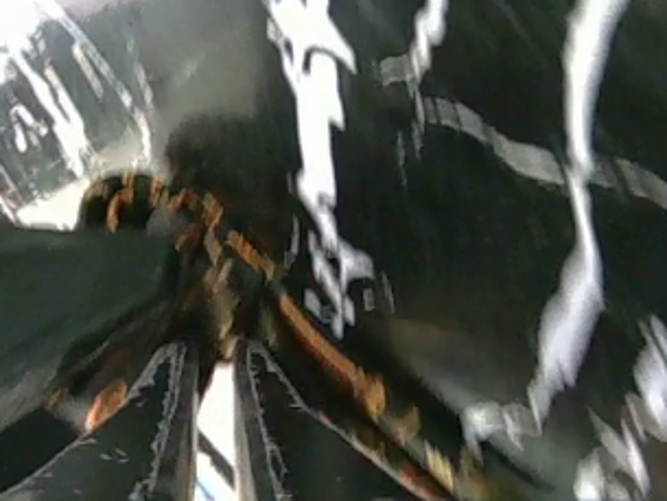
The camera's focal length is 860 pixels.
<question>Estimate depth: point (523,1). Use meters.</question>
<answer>0.063m.</answer>
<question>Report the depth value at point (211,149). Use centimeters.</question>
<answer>13.0cm.</answer>
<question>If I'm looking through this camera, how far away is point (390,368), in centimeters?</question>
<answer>12.9cm.</answer>
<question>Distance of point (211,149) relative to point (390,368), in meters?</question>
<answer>0.042m.</answer>
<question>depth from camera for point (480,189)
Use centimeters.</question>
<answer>8.2cm.</answer>
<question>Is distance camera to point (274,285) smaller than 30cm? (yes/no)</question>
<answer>Yes.</answer>
